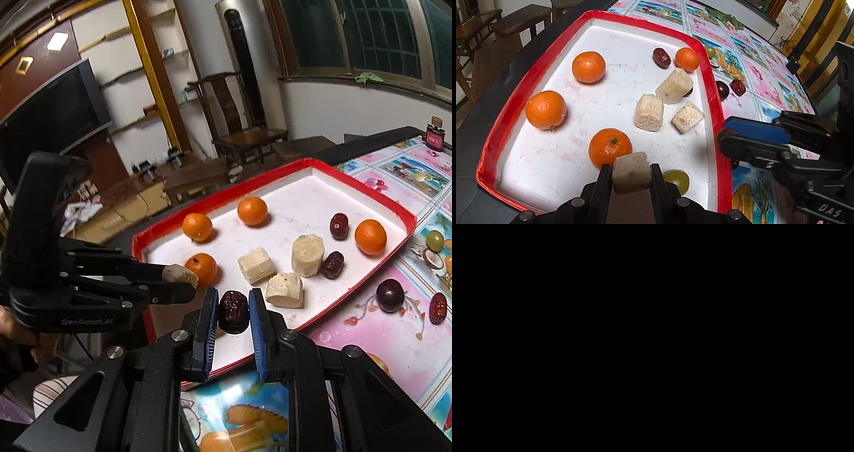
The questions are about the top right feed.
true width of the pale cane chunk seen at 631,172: 0.025 meters
